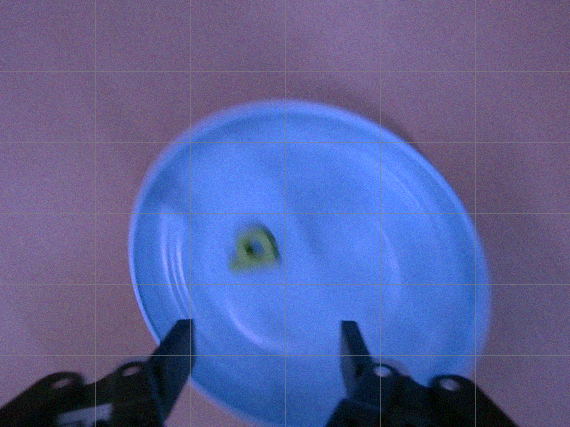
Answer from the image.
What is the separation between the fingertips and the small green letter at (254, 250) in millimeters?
61 mm
